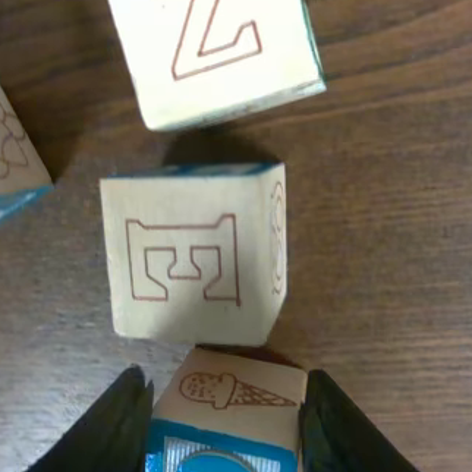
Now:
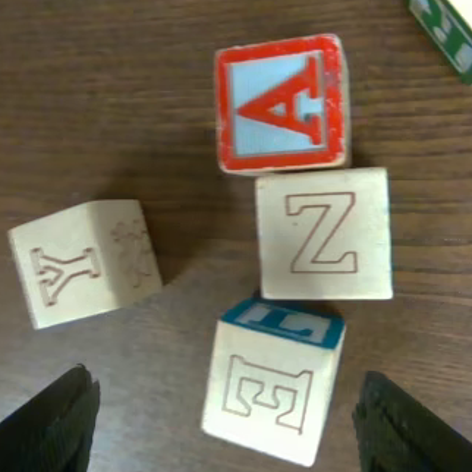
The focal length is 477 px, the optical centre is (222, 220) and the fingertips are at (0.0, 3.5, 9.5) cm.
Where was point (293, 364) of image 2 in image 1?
[207, 210]
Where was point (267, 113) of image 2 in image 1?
out of view
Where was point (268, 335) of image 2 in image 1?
[166, 181]
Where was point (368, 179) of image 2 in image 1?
out of view
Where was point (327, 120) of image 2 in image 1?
out of view
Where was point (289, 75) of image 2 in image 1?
out of view
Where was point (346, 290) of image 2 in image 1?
[254, 84]
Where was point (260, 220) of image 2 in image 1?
[115, 18]
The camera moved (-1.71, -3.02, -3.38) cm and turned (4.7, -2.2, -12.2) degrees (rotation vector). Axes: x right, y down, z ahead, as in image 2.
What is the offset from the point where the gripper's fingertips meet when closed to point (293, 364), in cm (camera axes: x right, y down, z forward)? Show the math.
Same point in image 1: (207, 210)
Lens distortion: small
Corrected for the turn = (207, 210) rotated by (-4.7, 2.2, 12.2) degrees = (223, 248)
Parallax in y = 248 - 364 = -116 px
Pixels from centre = 248 - 220 = 28 px
Depth = (focal length · move down - pixels from centre · move ahead) / parallax = (477 · (-3.02) - 28 · (-3.38)) / (-116) = (-1440.54 - (-94.64)) / (-116) = -1345.9 / (-116) = 11.6 cm
Right of the camera = (x - centre x) · depth / focal length = (293 - 222) · 11.6 / 477 = 1.7 cm
Down from the camera = (y - centre y) · depth / focal length = (364 - 220) · 11.6 / 477 = 3.5 cm
From the fingertips = (right, down, depth) - fingertips = (1.7, 3.5, 11.6) - (0.0, 3.5, 9.5) = (1.7, 0.0, 2.1) cm
If I closed now, would that point be between the fingertips? no
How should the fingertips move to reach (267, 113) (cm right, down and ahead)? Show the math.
Same point in image 1: out of view, so can't triangulate
Depth by eye ≈ 11.3 cm
Right of the camera = (x - centre x) · depth / focal length = (267 - 222) · 11.3 / 477 = 1.1 cm
Down from the camera = (y - centre y) · depth / focal length = (113 - 220) · 11.3 / 477 = -2.5 cm
From the fingertips = (right, down, depth) - fingertips = (1.1, -2.5, 11.3) - (0.0, 3.5, 9.5) = (1.1, -6.0, 1.8) cm
If I closed now, would that point be between the fingertips? no
